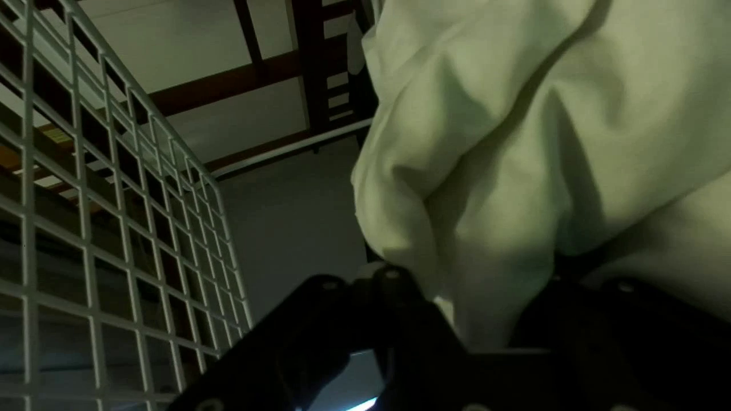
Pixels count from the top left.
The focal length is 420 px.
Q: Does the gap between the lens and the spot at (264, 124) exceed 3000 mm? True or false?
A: False.
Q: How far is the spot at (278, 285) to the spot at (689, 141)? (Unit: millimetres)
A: 1540
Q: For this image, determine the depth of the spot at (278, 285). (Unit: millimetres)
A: 1552
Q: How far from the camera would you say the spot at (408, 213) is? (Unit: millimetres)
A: 131
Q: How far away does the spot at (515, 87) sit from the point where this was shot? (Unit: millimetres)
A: 110
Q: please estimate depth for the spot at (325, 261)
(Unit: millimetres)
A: 1576
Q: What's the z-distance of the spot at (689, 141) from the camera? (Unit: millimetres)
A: 99
